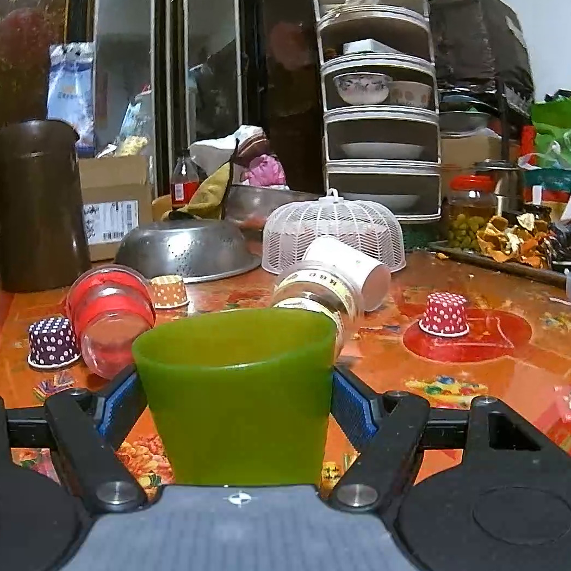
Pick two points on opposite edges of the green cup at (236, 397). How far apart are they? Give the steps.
True size ~ 5.8 cm
Opposite edges: (147, 399), (330, 395)
Apparent size = sqrt((330 - 147)**2 + (399 - 395)**2) = 183 px
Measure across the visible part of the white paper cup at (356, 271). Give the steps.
True size ~ 9.5 cm
Opposite edges: (316, 238), (385, 295)
Apparent size = sqrt((385 - 316)**2 + (295 - 238)**2) = 89 px
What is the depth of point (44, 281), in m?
0.546
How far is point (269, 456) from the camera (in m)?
0.113
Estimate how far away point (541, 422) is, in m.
0.188
